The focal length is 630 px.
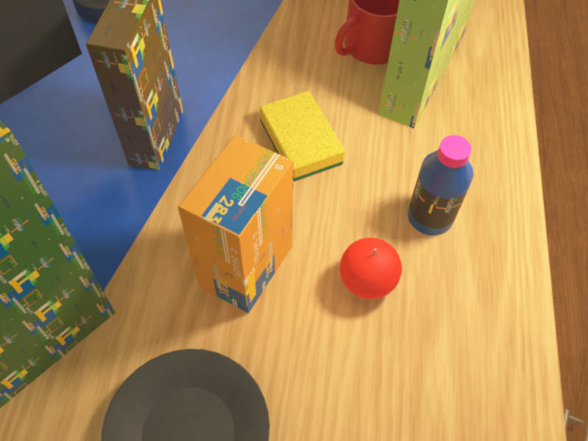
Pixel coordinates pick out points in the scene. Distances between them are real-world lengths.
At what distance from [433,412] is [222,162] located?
1.002 ft

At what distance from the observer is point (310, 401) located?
60.2 cm

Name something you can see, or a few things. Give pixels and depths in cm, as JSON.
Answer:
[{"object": "sponge", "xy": [302, 134], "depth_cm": 73.7}, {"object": "bottle", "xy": [441, 187], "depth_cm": 62.5}, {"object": "box", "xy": [137, 78], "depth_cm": 62.4}]

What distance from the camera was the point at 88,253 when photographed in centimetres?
68.2

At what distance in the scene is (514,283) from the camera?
2.197 feet

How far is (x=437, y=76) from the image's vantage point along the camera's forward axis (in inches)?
30.88

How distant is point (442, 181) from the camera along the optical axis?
622 mm

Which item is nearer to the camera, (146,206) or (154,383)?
(154,383)

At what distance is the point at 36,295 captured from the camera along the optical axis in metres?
0.53

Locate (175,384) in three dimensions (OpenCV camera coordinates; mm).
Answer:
(-113, 156, 602)

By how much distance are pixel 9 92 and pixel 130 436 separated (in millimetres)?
364

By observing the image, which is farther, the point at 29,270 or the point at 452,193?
the point at 452,193

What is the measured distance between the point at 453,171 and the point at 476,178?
0.14 metres

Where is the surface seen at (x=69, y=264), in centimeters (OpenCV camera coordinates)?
(-19.0, 3.8, 53.5)

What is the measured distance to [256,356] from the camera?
0.62 meters

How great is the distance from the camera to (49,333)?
57.8cm

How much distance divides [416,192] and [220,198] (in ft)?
0.76

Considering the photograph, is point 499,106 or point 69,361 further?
point 499,106
